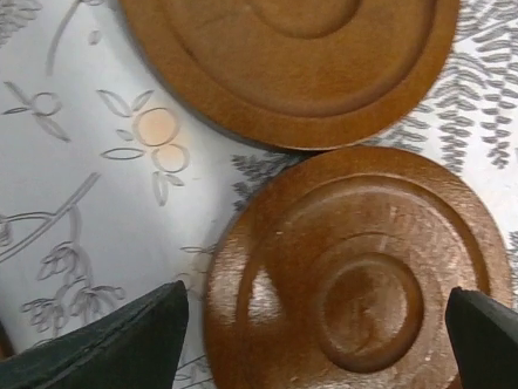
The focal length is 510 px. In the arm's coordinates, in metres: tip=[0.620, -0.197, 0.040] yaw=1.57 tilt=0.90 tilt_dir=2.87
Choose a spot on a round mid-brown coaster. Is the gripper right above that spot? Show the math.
Round mid-brown coaster: pixel (366, 232)
Where the gripper would land: (305, 296)
Gap right in the image ≈ 0.020 m
Gap up in the image ≈ 0.021 m
Image right, in the arm's axes = (cos(yaw), sin(yaw)) = (cos(1.57), sin(1.57)) = (0.001, 1.000)
Image up, in the arm's axes = (-sin(yaw), cos(yaw)) = (-1.000, 0.001)
Move = gap right × image right + gap up × image up = 0.020 × (0.001, 1.000) + 0.021 × (-1.000, 0.001) = (-0.021, 0.020) m
Target = tip + move = (0.620, -0.197) + (-0.021, 0.020) = (0.599, -0.177) m
Length of the move = √((-0.021)² + 0.020²) = 0.029 m
Lined up (within 0.02 m)? 0.029 ≥ 0.02, so no
